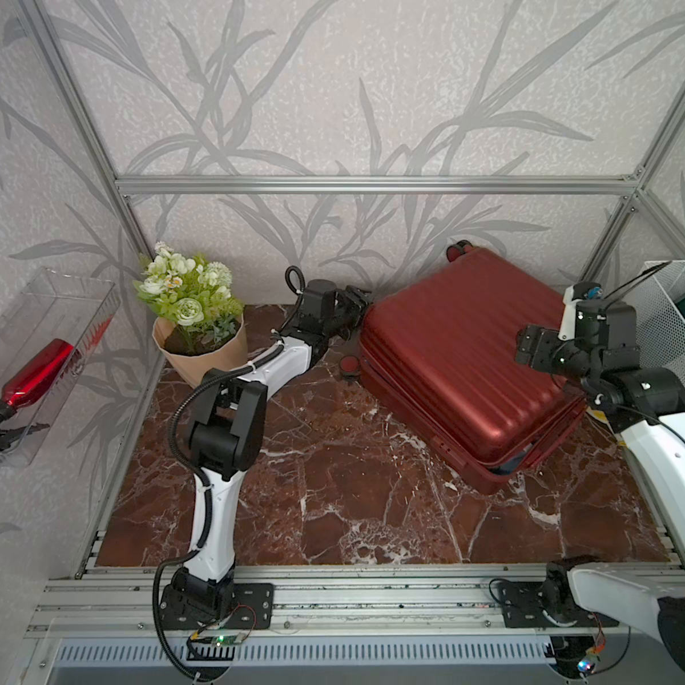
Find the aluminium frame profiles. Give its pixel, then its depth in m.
(181, 184), 0.957 m
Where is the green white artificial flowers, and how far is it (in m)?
(196, 294), 0.866 m
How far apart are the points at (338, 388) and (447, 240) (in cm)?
48.5
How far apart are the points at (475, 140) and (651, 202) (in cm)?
41.9
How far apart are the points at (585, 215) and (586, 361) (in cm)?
65.5
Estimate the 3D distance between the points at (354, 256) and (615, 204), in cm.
65.5
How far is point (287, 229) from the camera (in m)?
1.080
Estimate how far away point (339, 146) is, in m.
0.911
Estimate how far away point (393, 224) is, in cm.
106.2
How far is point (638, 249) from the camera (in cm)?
99.6
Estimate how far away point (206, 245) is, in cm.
111.7
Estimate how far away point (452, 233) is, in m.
1.096
